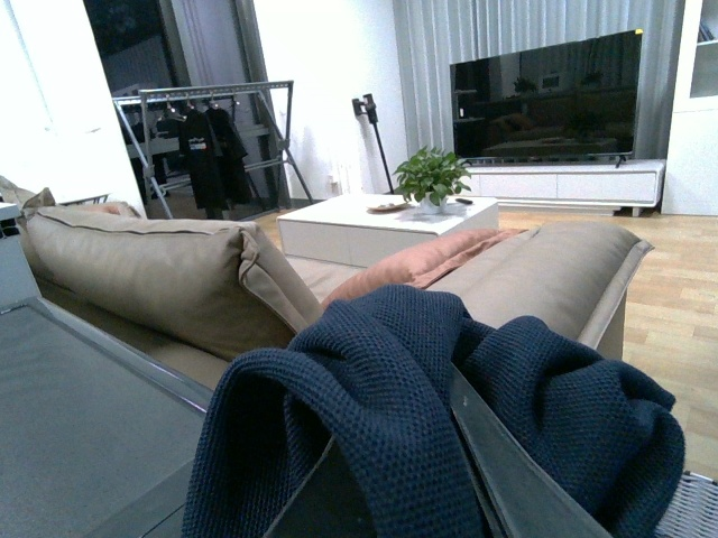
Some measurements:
[request] Work out which of the beige sofa at pixel (146, 270) and the orange cushion at pixel (415, 262) is closer to the camera.
[reply] beige sofa
[request] depth of pixel (421, 378)
I need it in millimeters. Number only.
[reply] 70
[request] From the camera's point of view, which is nearer: pixel (392, 425) or pixel (25, 401)?
[reply] pixel (392, 425)
[request] the camera and pixel (475, 420) less than 140 mm apart? Yes or no?
[reply] yes
